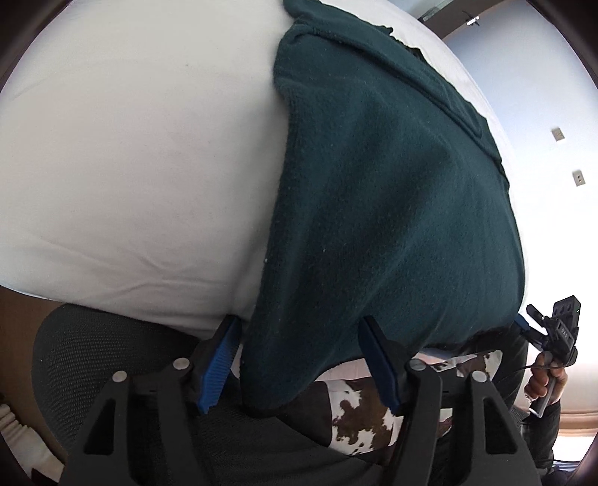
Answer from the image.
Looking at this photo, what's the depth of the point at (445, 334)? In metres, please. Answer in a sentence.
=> The z-distance from the camera to the point at (445, 334) is 0.206 m.
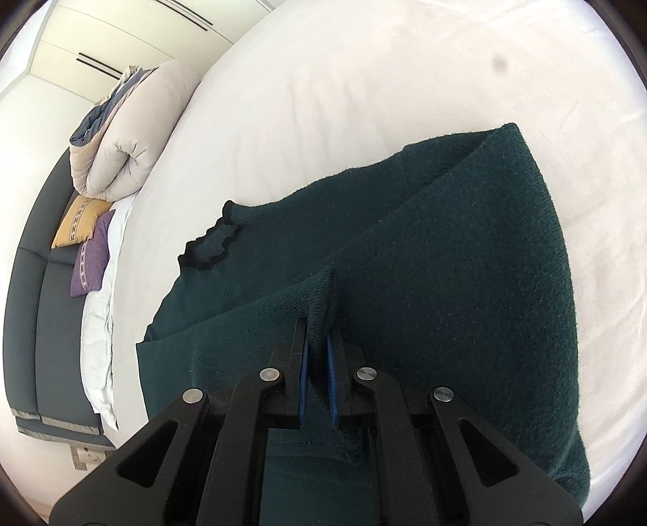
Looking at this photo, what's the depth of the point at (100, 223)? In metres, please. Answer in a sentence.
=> The z-distance from the camera to the point at (100, 223) is 1.286 m.
